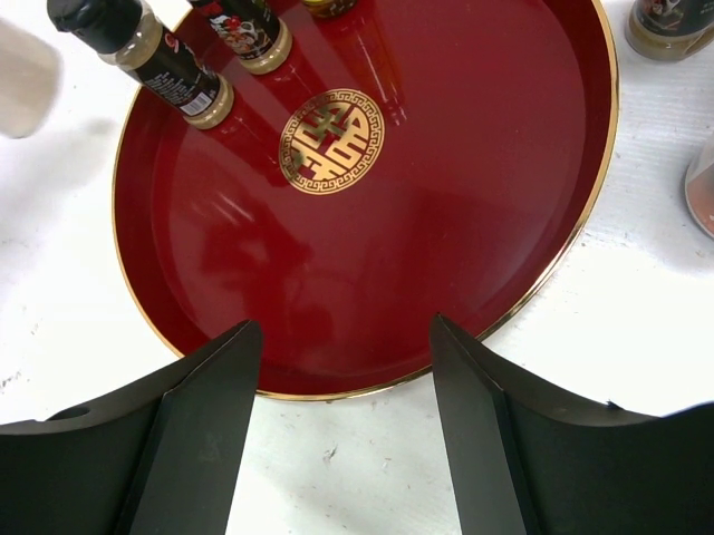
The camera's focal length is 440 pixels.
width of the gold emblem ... 7.0 cm
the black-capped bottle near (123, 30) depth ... 22.6 cm
